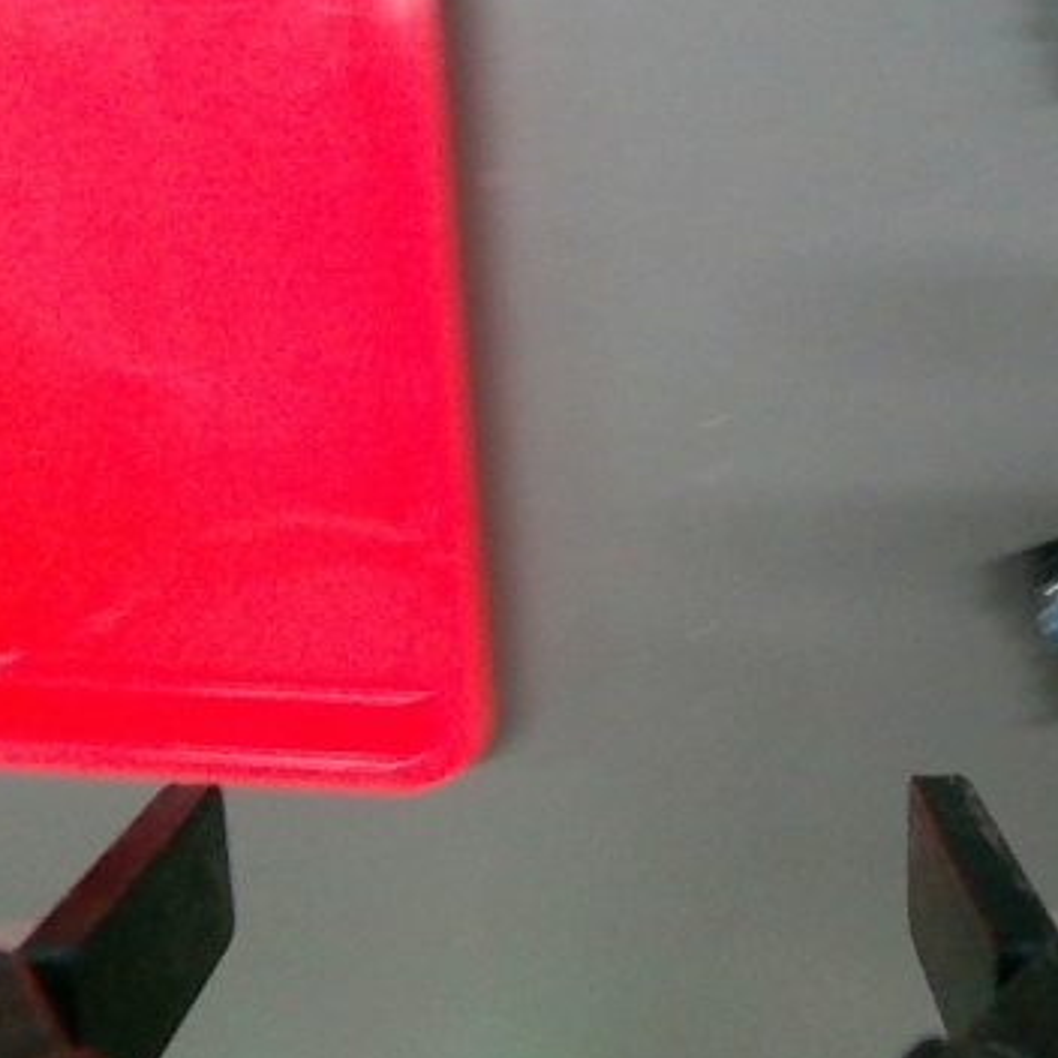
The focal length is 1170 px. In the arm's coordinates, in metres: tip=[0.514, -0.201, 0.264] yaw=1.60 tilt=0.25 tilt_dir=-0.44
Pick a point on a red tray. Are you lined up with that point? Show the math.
Red tray: pixel (100, 314)
Where the gripper would land: (700, 365)
Error right in the image ~ -0.223 m
Error up in the image ~ 0.018 m
Image right, in the arm's axes = (cos(yaw), sin(yaw)) = (cos(1.60), sin(1.60)) = (-0.029, 1.000)
Image up, in the arm's axes = (-sin(yaw), cos(yaw)) = (-1.000, -0.029)
Move = error right * image right + error up * image up = -0.223 * (-0.029, 1.000) + 0.018 * (-1.000, -0.029) = (-0.012, -0.224) m
New position = tip + move = (0.514, -0.201) + (-0.012, -0.224) = (0.502, -0.425) m
Distance to move = sqrt((-0.012)**2 + (-0.224)**2) = 0.224 m
Lined up (within 0.02 m)? 0.224 >= 0.02, so no
